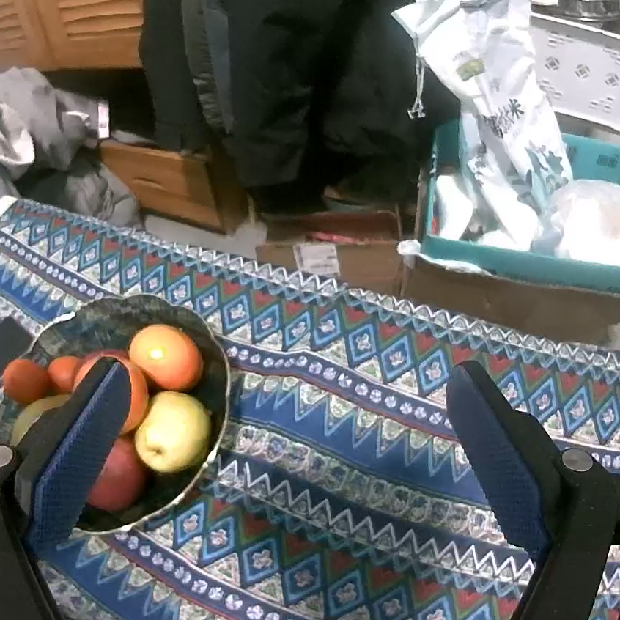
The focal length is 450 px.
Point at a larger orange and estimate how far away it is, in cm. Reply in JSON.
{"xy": [163, 352], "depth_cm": 37.3}
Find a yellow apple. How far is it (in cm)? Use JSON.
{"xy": [171, 438], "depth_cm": 31.2}
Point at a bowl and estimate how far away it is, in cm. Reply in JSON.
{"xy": [106, 322], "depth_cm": 43.9}
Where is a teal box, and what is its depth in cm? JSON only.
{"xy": [594, 160], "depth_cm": 61.9}
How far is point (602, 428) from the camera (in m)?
0.32
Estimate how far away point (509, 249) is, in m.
0.50
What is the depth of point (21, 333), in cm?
47.2
